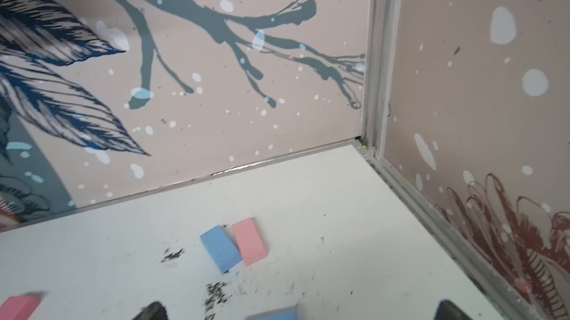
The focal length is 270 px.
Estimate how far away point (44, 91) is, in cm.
38.5
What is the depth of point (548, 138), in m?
0.248
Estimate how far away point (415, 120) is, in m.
0.441
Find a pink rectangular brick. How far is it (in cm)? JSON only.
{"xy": [251, 247], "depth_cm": 34.2}
